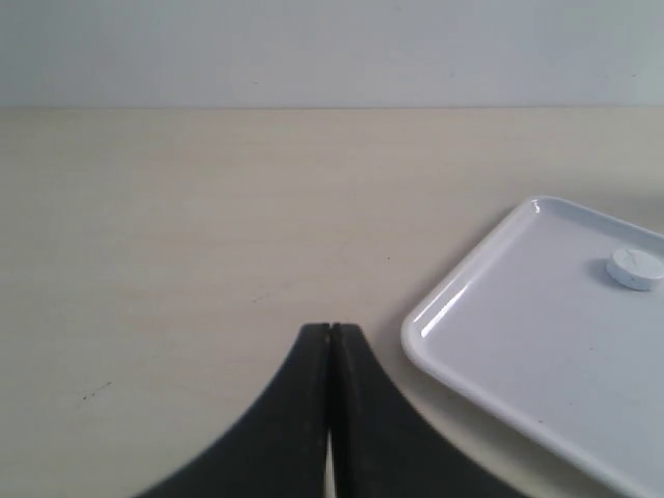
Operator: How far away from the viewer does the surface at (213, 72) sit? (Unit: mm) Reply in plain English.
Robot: Relative to the camera, the surface at (213, 72) sits at a depth of 640 mm.
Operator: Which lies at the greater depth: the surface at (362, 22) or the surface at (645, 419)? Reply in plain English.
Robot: When the surface at (362, 22) and the surface at (645, 419) are compared by camera distance, the farther is the surface at (362, 22).
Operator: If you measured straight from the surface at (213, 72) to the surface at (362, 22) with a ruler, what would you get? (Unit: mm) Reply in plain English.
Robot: distance from the surface at (213, 72) to the surface at (362, 22) is roughly 194 mm
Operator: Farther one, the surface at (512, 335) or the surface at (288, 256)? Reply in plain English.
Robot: From the camera's viewpoint, the farther of the surface at (512, 335) and the surface at (288, 256) is the surface at (288, 256).
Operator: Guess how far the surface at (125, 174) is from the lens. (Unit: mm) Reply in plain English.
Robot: The surface at (125, 174) is at a depth of 525 mm.
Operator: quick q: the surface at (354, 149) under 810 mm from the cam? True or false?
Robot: true
